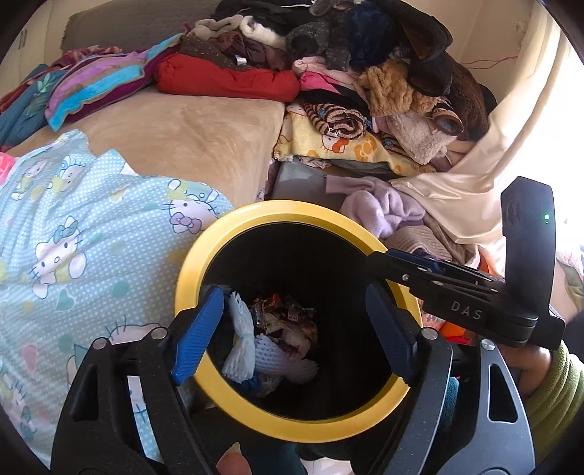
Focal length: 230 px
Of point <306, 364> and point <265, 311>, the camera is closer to point <306, 364>.
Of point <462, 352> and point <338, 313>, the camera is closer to point <462, 352>.
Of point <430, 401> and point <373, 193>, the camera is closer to point <430, 401>.
